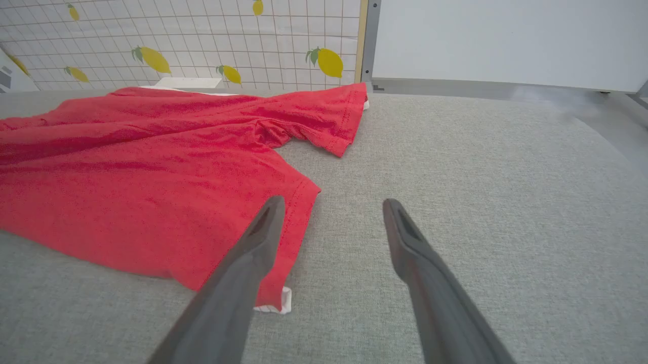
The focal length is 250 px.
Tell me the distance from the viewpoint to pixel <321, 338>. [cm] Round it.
Approximately 15 cm

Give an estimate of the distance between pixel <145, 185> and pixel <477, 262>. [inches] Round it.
Approximately 11 in

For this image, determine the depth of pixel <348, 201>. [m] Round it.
Approximately 0.21 m

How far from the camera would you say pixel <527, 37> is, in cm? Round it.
Approximately 84 cm

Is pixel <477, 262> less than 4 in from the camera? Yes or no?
No

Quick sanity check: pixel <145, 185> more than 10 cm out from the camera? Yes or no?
Yes

